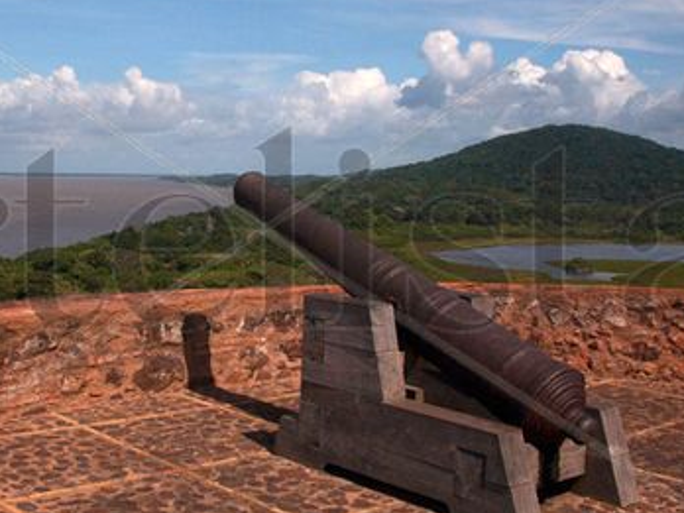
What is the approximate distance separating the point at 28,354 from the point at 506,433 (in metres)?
3.57

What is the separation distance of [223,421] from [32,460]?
1.55m

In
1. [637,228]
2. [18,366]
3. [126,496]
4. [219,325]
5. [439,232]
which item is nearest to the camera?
[126,496]

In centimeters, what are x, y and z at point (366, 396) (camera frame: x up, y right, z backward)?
(-76, 13, -509)

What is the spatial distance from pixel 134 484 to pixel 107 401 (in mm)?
2054

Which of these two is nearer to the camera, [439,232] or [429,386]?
[429,386]

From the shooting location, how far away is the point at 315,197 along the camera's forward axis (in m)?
8.86

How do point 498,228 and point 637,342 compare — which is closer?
point 637,342

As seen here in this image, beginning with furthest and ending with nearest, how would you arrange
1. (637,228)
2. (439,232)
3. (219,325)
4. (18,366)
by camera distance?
(637,228) → (439,232) → (219,325) → (18,366)

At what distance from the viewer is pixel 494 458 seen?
4.46 m

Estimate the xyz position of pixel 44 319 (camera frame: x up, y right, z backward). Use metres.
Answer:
(-0.46, -2.16, -6.54)

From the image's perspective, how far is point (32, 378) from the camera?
6.40m

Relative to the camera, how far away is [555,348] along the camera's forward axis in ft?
29.4

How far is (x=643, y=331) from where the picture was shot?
348 inches

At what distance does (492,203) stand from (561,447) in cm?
1689

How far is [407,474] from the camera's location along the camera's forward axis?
4.88 metres

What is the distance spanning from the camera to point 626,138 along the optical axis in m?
33.1

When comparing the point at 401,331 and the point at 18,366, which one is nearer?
the point at 401,331

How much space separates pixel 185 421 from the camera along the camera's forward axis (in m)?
6.39

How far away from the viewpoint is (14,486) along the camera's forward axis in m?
4.76

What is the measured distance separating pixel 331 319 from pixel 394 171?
20772 millimetres

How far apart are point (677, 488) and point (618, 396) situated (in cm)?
254

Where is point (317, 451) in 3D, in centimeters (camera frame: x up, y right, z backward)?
(-113, -15, -541)
